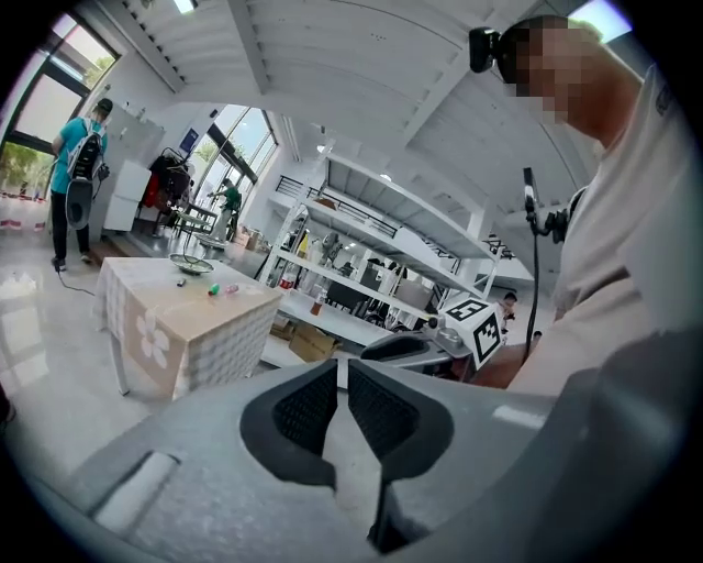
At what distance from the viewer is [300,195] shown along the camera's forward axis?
1117mm

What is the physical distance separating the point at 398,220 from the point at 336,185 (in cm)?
79.5

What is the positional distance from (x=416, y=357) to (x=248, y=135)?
6.668m

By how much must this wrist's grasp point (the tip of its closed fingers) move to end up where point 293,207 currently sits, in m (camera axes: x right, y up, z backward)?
(-0.399, 0.574, -1.015)

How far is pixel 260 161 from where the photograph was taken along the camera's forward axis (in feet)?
16.749

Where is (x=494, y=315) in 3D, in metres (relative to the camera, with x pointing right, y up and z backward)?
(0.200, -0.049, -0.180)

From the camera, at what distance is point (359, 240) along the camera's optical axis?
175.4cm

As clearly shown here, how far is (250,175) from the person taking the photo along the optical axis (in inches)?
193.40

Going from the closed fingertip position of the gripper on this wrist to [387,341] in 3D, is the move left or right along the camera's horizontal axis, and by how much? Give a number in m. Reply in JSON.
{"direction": "right", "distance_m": 0.051}

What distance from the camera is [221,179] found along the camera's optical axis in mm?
3797

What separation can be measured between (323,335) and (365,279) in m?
0.604

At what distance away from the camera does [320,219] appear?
154.1cm

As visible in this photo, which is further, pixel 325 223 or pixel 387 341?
pixel 325 223

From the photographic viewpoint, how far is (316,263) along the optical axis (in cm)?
131.3

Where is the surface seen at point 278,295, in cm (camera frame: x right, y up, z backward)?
(-45.7, -10.9, -104.8)

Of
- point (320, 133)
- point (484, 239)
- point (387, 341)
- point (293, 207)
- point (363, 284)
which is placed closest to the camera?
point (387, 341)

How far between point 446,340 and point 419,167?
229.9cm

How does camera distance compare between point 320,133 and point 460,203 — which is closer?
point 460,203

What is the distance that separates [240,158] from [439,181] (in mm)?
5617

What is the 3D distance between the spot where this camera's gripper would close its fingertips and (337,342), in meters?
1.350

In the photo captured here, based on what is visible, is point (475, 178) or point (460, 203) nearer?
point (475, 178)

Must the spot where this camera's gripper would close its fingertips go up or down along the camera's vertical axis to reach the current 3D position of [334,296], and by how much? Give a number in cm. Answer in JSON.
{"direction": "down", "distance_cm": 15.8}

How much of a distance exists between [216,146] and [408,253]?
5.307m

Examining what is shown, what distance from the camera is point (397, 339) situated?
9.26 inches

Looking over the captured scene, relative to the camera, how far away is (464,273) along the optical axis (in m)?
1.906

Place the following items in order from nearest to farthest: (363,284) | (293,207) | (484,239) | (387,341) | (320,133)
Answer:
1. (387,341)
2. (293,207)
3. (363,284)
4. (484,239)
5. (320,133)

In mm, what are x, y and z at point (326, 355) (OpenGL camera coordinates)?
(-181, -668, -1358)
